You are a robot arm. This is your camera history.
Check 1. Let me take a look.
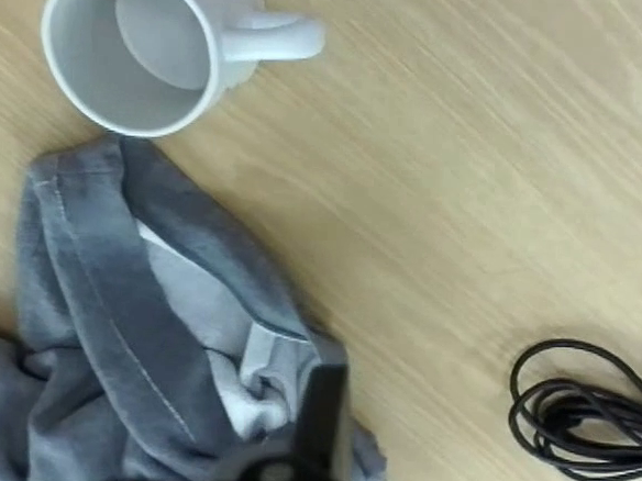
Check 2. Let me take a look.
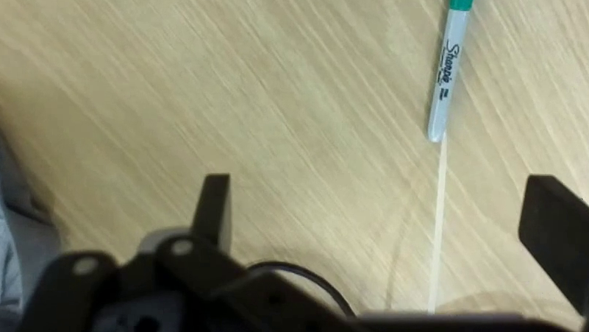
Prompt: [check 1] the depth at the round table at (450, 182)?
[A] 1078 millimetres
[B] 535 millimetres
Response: [B] 535 millimetres

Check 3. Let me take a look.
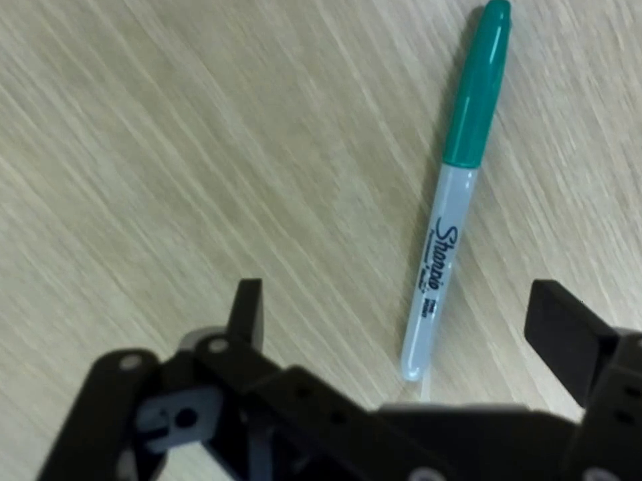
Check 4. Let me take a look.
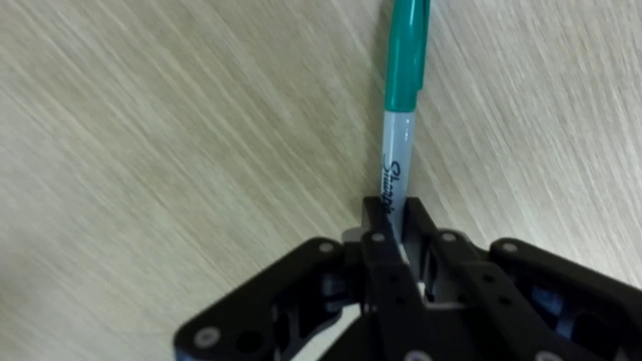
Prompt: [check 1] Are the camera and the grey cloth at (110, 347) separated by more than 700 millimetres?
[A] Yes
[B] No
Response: [B] No

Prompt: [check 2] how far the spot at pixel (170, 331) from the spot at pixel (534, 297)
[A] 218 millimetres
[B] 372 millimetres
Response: [B] 372 millimetres

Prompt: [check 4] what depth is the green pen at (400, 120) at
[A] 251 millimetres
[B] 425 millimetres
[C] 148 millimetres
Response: [C] 148 millimetres

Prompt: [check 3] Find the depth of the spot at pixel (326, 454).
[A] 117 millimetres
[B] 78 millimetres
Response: [B] 78 millimetres

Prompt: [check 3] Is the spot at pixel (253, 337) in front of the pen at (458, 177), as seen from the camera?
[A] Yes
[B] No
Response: [A] Yes

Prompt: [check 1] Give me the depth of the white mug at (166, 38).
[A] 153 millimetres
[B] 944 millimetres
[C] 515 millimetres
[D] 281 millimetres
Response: [C] 515 millimetres

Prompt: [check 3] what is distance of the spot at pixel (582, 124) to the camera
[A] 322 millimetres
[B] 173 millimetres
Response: [B] 173 millimetres

